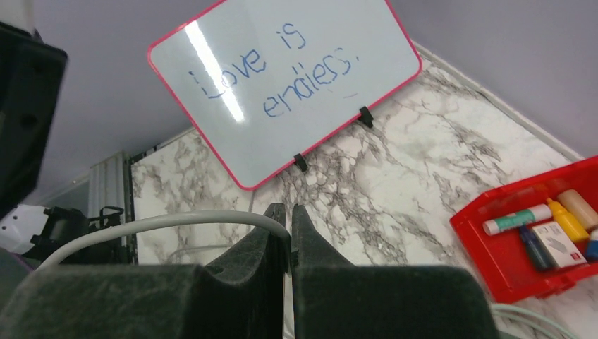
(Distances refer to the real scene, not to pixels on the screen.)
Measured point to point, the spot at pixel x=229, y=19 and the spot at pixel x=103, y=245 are 48 centimetres apart.
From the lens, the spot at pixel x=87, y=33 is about 57 centimetres away.
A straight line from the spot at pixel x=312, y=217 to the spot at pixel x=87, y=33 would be 54 centimetres long.
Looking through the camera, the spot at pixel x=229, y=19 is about 52 centimetres away.
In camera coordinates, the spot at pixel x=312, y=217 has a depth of 52 centimetres.
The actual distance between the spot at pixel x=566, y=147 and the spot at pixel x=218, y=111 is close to 56 centimetres.
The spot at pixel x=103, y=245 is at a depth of 57 centimetres.
